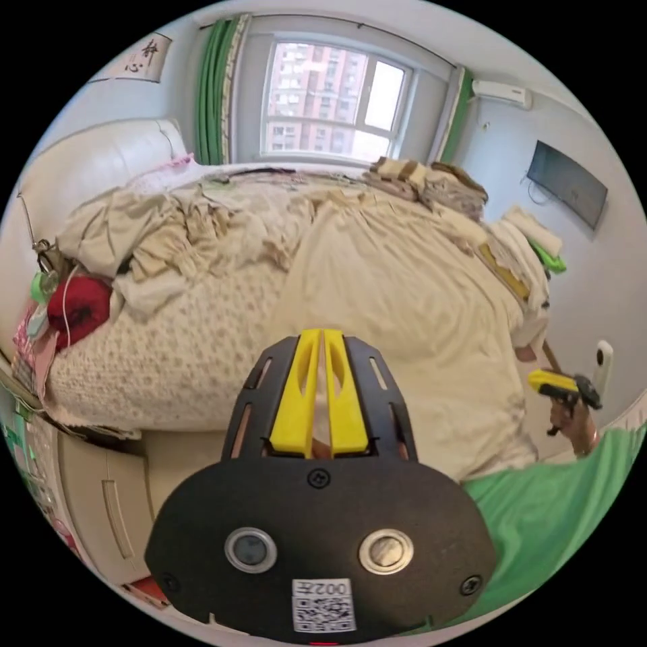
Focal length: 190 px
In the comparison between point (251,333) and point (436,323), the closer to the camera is point (251,333).
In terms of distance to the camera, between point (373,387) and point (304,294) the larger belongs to point (304,294).
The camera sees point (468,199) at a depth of 0.756 metres.
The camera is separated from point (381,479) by 0.045 metres.
